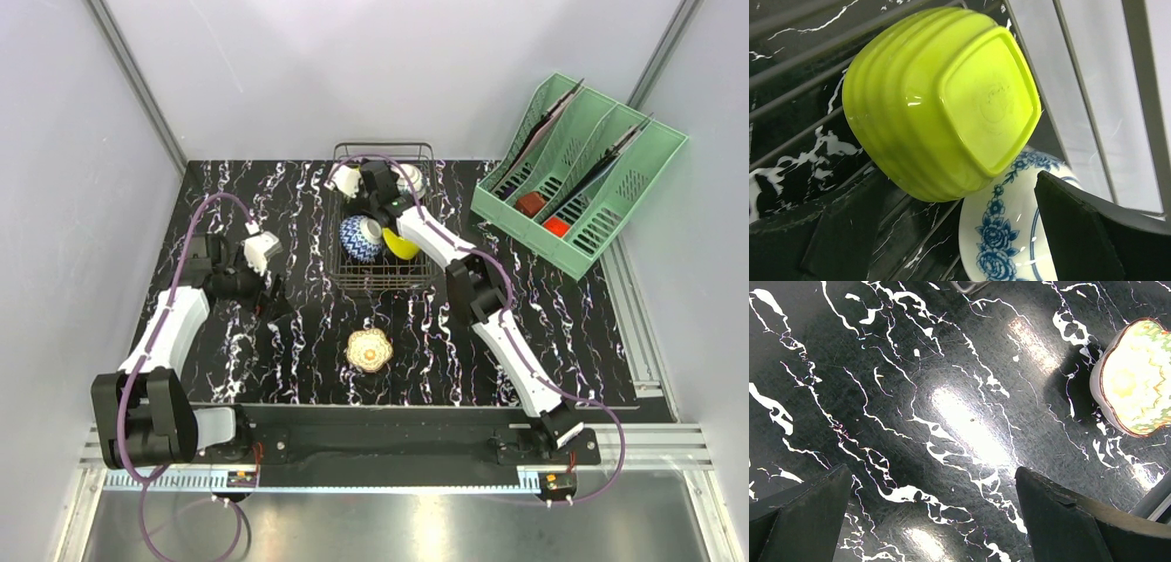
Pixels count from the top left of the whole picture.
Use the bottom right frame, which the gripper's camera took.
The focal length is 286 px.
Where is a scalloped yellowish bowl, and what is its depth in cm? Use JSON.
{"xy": [1135, 376], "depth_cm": 27.1}
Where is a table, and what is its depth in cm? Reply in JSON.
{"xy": [849, 369], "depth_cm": 23.4}
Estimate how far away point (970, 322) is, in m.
0.250
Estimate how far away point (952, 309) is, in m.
0.247
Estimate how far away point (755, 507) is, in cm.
8.6
